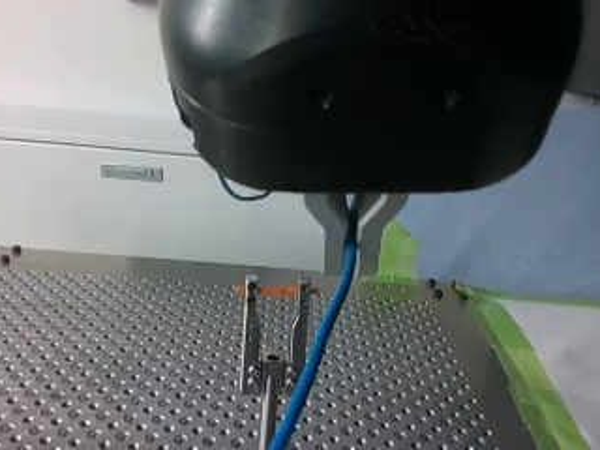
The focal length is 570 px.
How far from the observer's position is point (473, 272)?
86.9 cm

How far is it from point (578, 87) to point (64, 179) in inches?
41.80

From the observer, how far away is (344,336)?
0.56 metres

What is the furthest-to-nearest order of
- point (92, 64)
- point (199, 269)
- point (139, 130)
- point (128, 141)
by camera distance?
point (92, 64)
point (139, 130)
point (128, 141)
point (199, 269)

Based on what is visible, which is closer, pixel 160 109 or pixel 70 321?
pixel 70 321

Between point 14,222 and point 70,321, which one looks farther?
point 14,222

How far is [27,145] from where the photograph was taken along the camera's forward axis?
1105mm

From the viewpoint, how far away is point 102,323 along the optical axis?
0.54 meters

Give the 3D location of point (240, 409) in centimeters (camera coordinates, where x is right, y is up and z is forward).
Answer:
(-4.6, -14.4, 44.1)

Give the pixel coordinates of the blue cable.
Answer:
[325,329]

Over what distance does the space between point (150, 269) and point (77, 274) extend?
3.10 inches

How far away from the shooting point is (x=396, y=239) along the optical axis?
2.334 ft

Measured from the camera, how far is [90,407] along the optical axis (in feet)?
1.40

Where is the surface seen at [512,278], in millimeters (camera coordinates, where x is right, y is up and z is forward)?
(319, -80, 851)

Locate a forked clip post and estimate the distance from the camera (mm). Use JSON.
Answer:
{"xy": [274, 370], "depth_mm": 283}

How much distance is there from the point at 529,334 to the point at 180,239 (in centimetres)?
74.5

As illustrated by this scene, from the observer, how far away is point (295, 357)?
0.28m

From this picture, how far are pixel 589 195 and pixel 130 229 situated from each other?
84.9 centimetres

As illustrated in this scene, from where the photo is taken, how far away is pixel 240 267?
2.263 ft
